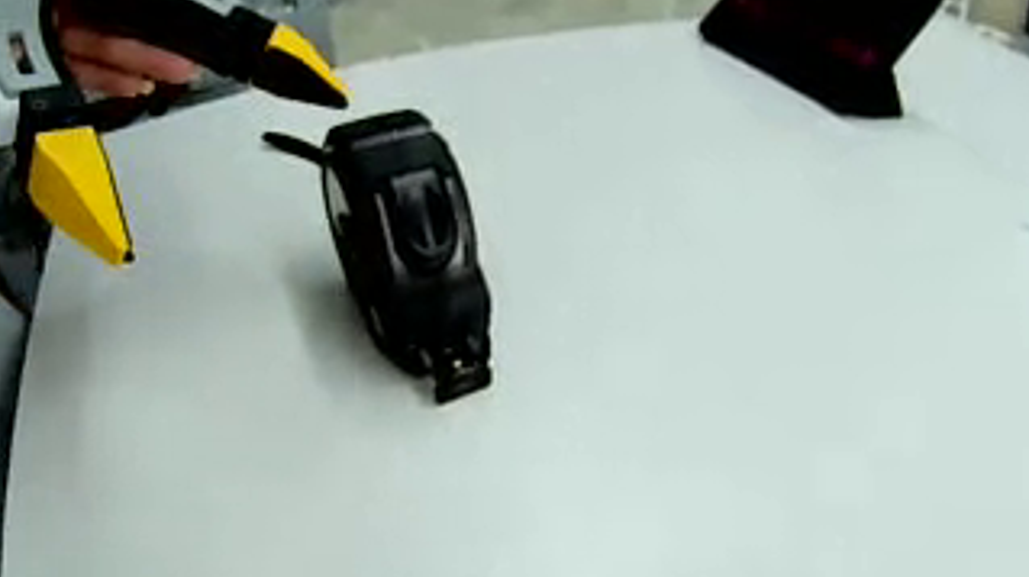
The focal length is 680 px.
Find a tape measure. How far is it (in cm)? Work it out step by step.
Position in the image: (414, 249)
Endpoints: (347, 124), (487, 386)
Size in the image = √((487 − 347)² + (386 − 124)²) = 297 px
True size ≈ 11.3 cm
Distance from the camera = focal length × true size ÷ size in the image = 680 × 11.3 ÷ 297 = 25.9 cm
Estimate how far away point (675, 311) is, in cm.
28.5
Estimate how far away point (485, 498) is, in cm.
21.6
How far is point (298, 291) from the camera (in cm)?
31.2
